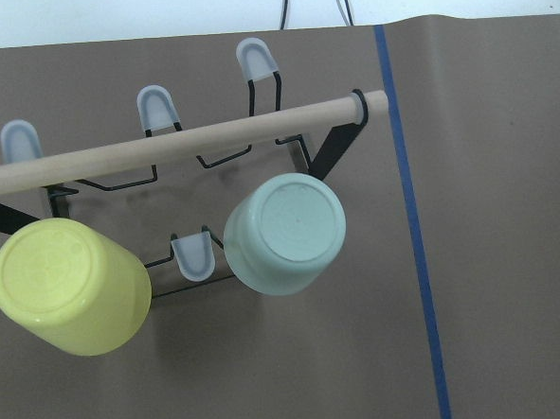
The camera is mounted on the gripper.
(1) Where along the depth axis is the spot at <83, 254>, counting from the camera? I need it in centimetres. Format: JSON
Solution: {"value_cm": 22.7}
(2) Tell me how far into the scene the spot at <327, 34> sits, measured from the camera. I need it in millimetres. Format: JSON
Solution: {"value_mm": 442}
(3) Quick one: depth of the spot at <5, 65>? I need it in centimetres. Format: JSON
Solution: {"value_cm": 40.4}
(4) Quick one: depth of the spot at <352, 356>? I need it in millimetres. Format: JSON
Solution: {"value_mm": 390}
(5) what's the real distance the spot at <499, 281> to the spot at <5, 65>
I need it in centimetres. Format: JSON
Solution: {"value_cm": 50.3}
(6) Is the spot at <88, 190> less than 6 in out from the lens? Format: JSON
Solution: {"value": false}
